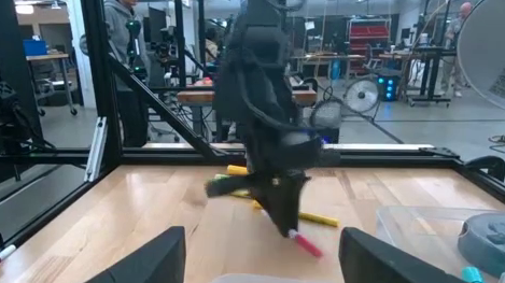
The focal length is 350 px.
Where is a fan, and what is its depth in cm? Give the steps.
Position in the image: (362, 94)
Edges: (342, 97), (378, 94)
Apparent size = √((378 - 342)² + (97 - 94)²) = 36 px
Physical size ≈ 35.5 cm
Depth = focal length × physical size / apparent size = 350 × 35.5 / 36 = 345.1 cm
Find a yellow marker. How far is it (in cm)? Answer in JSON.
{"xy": [323, 220], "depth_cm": 50.8}
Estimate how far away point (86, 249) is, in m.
0.472
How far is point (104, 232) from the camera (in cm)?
51.2
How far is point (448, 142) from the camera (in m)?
2.888
